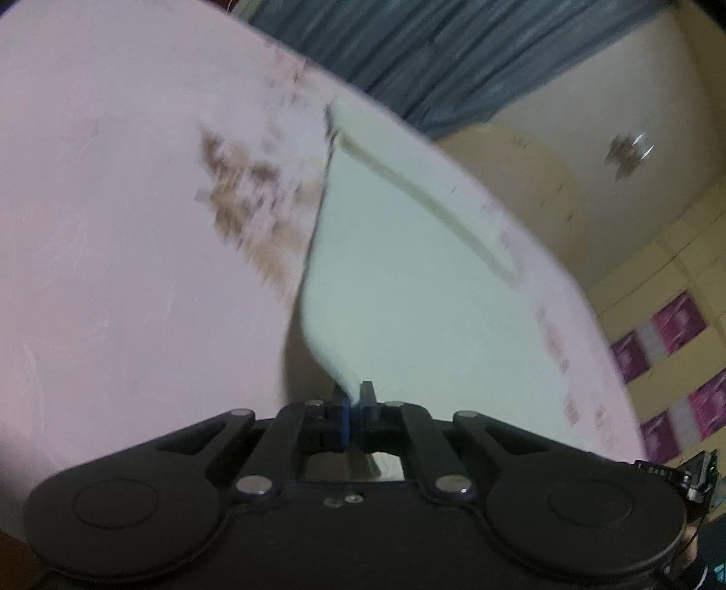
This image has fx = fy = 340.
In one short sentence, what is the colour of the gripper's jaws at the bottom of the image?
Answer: The gripper's jaws are black.
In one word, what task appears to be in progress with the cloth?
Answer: Folding
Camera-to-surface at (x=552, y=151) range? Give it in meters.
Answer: 1.68
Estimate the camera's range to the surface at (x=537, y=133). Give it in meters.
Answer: 1.61
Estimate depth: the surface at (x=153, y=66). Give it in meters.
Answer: 0.21
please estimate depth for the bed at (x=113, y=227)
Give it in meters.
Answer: 0.13
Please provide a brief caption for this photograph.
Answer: Gripper grasping cloth on a floral-patterned surface
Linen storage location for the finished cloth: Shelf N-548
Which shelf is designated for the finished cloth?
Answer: Shelf N-548
